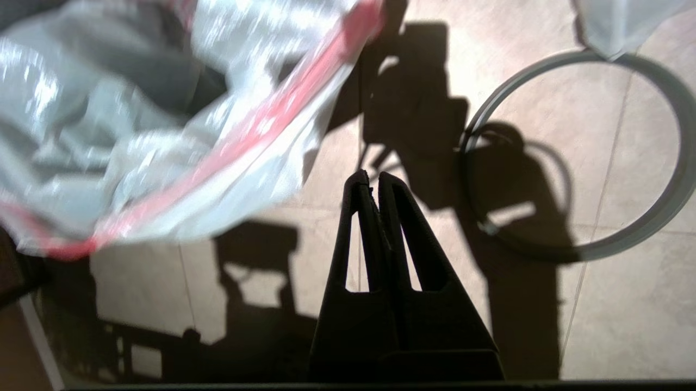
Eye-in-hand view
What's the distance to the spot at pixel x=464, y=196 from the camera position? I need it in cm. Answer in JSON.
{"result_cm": 46.2}
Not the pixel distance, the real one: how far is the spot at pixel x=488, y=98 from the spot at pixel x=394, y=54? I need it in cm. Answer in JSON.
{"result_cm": 12.4}
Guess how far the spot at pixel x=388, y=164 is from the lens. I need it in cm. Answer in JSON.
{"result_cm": 46.9}
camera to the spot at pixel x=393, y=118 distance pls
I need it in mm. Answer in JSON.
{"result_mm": 448}
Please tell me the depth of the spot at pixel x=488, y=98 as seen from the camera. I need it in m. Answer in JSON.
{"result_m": 0.418}
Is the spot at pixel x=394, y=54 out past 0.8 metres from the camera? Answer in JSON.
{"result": false}
